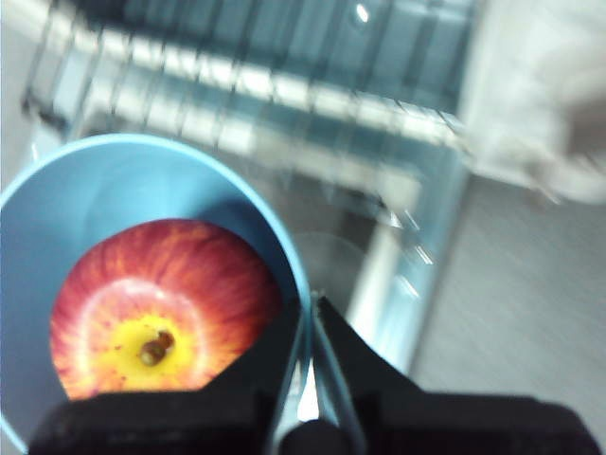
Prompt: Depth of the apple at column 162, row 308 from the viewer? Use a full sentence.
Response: From the viewpoint of this photo, the apple at column 162, row 308 is 5.0 in away.

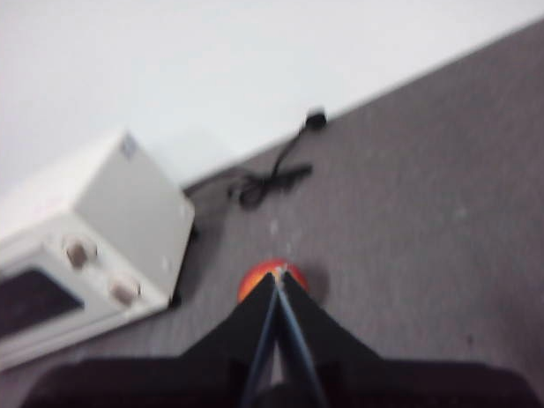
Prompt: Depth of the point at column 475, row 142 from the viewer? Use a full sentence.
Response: From the viewpoint of this photo, the point at column 475, row 142 is 19.6 in away.

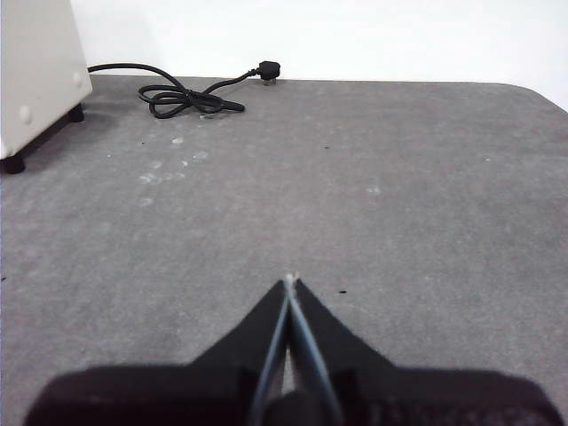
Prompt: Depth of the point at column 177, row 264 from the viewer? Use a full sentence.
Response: From the viewpoint of this photo, the point at column 177, row 264 is 12.1 in away.

